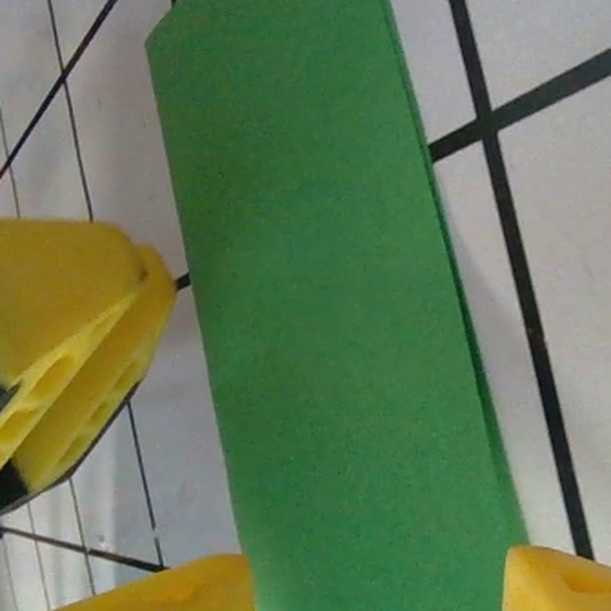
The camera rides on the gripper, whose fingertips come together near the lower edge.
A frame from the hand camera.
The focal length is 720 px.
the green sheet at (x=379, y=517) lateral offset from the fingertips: right 0.2 cm
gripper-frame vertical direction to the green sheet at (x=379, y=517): down
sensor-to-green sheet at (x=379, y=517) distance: 16.4 cm
